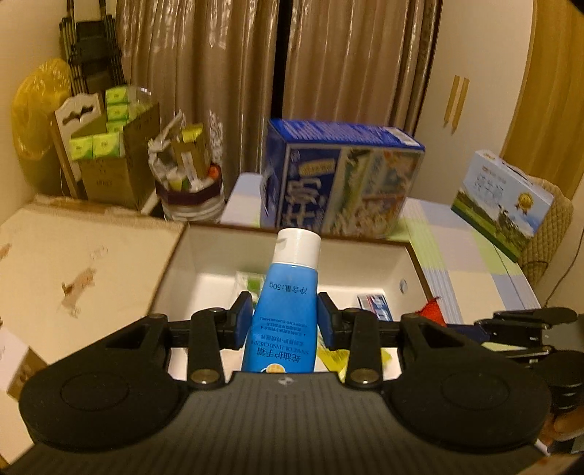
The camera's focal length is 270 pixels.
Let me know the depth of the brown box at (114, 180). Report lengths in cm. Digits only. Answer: 94.6
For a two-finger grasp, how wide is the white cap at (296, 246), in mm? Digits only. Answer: 26
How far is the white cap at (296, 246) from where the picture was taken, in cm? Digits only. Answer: 15.4
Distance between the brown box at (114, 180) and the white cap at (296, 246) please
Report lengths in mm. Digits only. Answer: 1085
